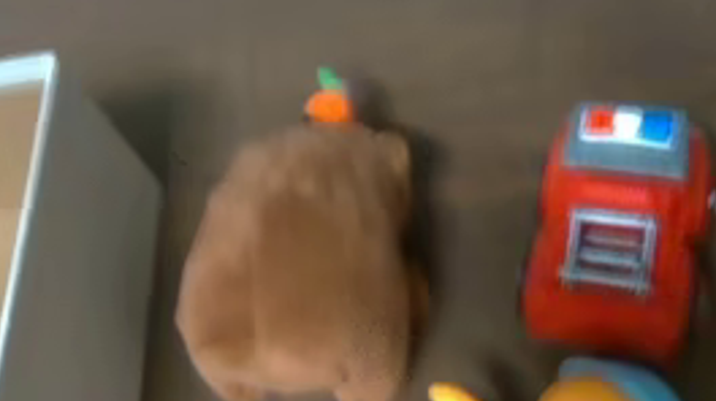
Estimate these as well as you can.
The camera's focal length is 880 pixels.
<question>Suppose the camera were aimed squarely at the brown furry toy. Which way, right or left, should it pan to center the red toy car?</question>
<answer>right</answer>
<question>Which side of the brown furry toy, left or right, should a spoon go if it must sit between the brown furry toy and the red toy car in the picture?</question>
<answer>right</answer>
